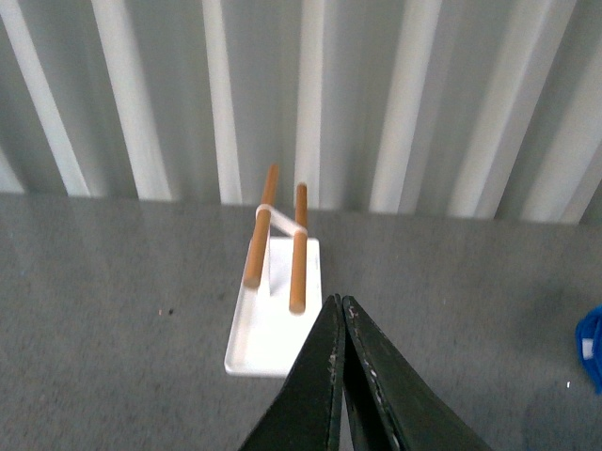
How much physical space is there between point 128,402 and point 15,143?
1.922 ft

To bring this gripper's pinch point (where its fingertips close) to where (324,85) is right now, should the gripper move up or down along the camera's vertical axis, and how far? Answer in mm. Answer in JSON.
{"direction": "up", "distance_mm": 243}

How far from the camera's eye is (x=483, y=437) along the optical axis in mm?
350

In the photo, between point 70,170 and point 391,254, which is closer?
point 391,254

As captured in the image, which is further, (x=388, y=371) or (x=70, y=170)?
(x=70, y=170)

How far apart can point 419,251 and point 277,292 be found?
25.0 cm

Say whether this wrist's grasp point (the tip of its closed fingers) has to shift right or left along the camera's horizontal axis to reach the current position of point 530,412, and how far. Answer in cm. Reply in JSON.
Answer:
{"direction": "right", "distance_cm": 22.1}

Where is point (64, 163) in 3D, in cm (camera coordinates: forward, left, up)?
(67.9, 43.1, 12.3)

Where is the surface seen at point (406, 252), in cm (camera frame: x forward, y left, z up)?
(60.0, -16.9, -3.4)

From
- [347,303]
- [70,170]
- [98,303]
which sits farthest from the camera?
[70,170]

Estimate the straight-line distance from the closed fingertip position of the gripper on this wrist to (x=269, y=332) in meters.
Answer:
0.358

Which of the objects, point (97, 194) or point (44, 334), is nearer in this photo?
point (44, 334)

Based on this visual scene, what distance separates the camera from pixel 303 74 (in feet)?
1.905

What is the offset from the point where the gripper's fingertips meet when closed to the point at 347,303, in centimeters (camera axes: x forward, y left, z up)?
(-0.8, -0.3, 0.3)

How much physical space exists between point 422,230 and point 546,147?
26.4 cm

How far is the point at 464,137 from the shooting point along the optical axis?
0.659 meters

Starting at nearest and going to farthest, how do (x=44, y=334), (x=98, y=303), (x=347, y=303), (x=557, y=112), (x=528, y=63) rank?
(x=347, y=303)
(x=44, y=334)
(x=98, y=303)
(x=528, y=63)
(x=557, y=112)

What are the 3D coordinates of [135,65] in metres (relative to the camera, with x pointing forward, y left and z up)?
(0.572, 0.253, 0.255)

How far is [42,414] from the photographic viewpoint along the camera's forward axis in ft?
1.153

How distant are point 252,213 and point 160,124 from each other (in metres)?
0.219

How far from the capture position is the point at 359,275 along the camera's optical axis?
21.43 inches

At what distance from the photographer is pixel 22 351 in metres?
0.411

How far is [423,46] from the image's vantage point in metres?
0.538

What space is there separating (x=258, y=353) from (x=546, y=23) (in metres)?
0.587

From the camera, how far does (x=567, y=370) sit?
1.370ft

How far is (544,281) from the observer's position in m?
0.553

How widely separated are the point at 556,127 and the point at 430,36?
290mm
